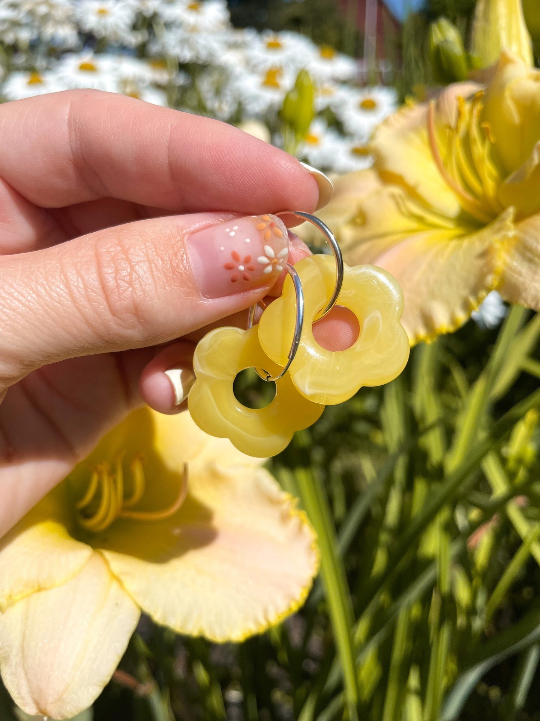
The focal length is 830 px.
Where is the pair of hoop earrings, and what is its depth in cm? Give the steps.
Pixel: (300, 352)
Endpoints: (203, 430), (393, 278)
Apparent size = √((393 - 203)² + (430 - 278)²) = 243 px
Real size ≈ 4.1 cm
Distance from the camera = focal length × real size / apparent size = 830 × 4.1 / 243 = 14.0 cm
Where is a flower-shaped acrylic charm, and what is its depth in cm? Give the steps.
Pixel: (369, 343)
Endpoints: (261, 343), (398, 320)
Apparent size = √((398 - 261)² + (343 - 320)²) = 139 px
Real size ≈ 2.3 cm
Distance from the camera = focal length × real size / apparent size = 830 × 2.3 / 139 = 13.7 cm
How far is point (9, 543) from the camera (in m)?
0.16
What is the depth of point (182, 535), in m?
0.18
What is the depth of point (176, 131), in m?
0.16
